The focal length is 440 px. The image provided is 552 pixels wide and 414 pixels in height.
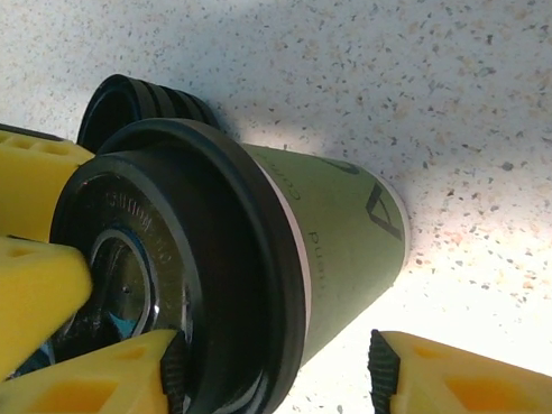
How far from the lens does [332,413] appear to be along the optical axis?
0.721ft

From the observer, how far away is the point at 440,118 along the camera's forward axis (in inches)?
6.93

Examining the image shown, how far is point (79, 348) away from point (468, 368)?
0.334ft

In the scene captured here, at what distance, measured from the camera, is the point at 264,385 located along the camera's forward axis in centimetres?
9.7

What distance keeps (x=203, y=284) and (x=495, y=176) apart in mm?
127

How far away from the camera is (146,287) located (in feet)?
0.34

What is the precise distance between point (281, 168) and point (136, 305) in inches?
2.04

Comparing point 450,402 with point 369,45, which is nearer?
point 450,402

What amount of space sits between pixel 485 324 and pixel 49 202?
17.4cm

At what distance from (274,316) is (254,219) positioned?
0.02m

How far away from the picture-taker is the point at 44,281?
10.7 centimetres

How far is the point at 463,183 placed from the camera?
0.566ft

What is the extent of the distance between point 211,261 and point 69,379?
0.03 m

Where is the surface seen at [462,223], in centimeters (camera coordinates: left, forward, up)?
(-7.4, 17.4, -0.7)

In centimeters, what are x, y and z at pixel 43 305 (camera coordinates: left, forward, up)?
(5.7, 10.8, -2.4)

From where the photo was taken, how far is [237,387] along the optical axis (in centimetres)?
9.8

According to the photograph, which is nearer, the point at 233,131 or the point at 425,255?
the point at 425,255

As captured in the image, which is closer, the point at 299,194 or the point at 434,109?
the point at 299,194

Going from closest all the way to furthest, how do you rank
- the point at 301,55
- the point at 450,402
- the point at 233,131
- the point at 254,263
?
the point at 450,402
the point at 254,263
the point at 301,55
the point at 233,131

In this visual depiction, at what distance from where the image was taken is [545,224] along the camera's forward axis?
0.512 ft

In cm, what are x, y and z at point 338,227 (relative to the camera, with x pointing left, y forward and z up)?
(-1.8, 12.5, -0.6)

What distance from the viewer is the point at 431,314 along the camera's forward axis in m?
0.18

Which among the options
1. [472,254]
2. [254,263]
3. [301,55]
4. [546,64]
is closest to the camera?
[254,263]
